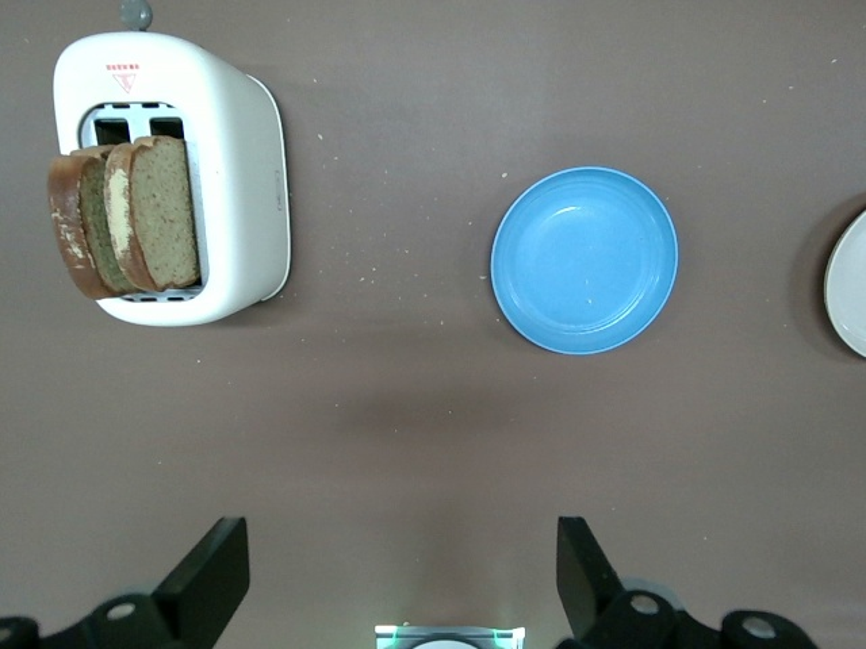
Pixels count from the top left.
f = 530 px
Prompt: Does the plate seen at x=585, y=244 measure over 10 centimeters across? Format: JSON
Response: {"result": true}

Prompt: Determine if the plate seen at x=585, y=244 sits right or left of the bread slice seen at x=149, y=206 in the picture. Format: JSON
Response: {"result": "right"}

Prompt: Look at the bread slice. Is the plate seen at x=585, y=244 farther from the camera than that, or closer? Format: JSON
Response: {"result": "farther"}

